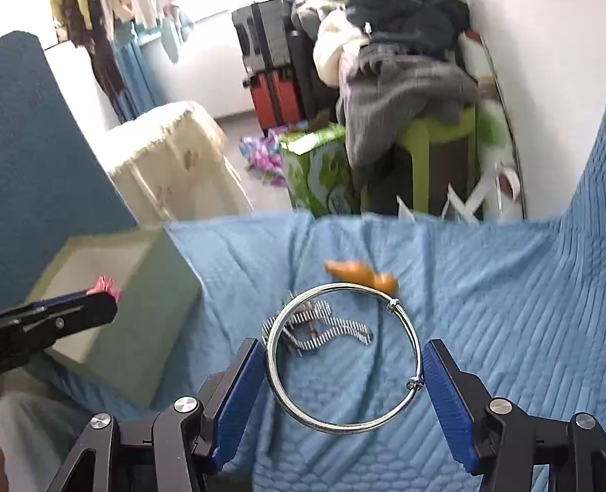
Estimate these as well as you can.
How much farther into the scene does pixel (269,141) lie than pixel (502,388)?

127.5 cm

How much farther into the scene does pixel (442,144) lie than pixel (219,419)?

55.2 cm

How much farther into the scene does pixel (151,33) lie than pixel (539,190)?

106.4 cm

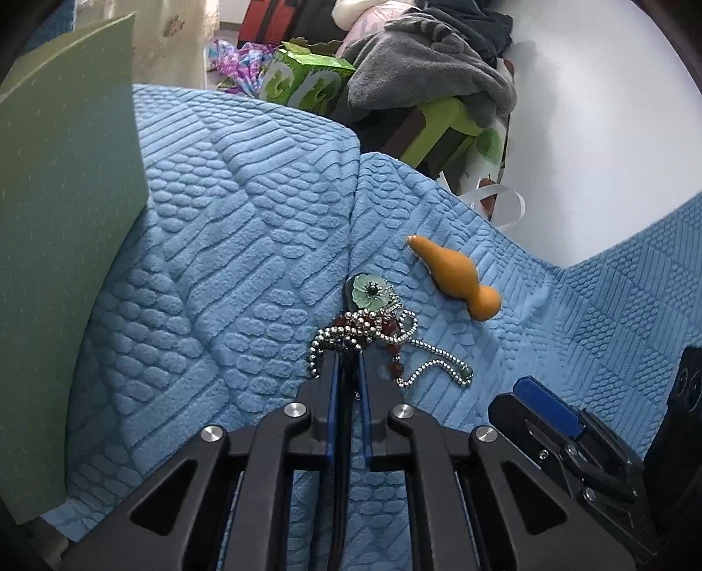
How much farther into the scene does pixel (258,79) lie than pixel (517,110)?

24.8 cm

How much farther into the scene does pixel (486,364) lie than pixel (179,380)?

8.4 cm

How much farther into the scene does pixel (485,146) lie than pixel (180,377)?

45.2 cm

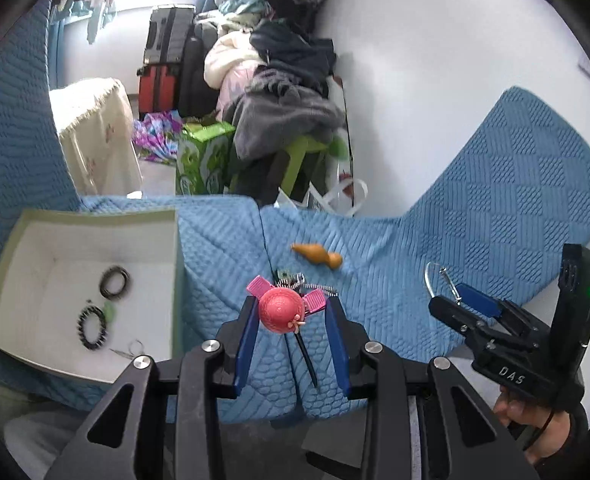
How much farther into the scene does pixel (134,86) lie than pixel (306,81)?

66.4 cm

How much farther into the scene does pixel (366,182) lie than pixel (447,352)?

43.9 cm

